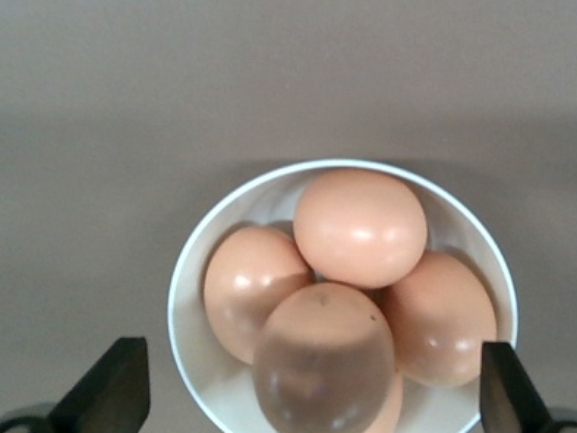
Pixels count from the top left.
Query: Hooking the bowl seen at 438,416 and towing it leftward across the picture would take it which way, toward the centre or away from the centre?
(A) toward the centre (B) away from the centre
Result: A
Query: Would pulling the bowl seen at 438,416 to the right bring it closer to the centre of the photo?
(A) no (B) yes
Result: A
